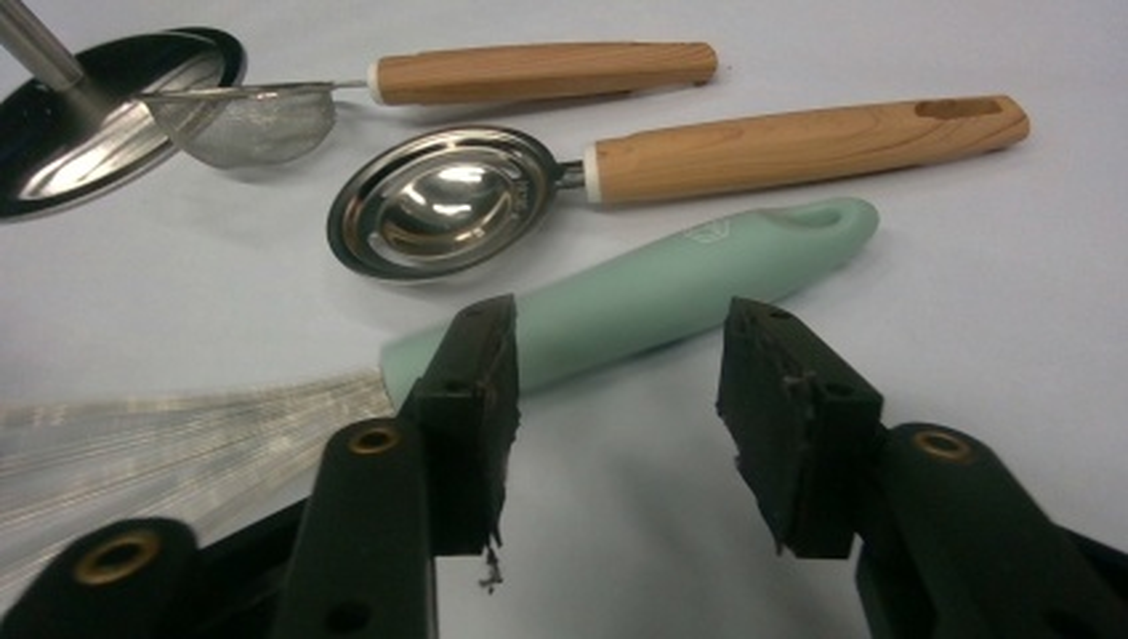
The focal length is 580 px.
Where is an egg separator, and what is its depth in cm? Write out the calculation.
Position in the image: (440, 201)
Edge pixels: (328, 229), (878, 104)
Size in the image = √((878 − 328)² + (229 − 104)²) = 564 px
True size ≈ 16.7 cm
Distance from the camera = focal length × true size ÷ size in the image = 580 × 16.7 ÷ 564 = 17.2 cm
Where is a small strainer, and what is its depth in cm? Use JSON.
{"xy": [246, 121], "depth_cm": 20.0}
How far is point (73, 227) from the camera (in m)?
0.233
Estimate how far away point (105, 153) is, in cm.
25.6
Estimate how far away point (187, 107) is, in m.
0.190
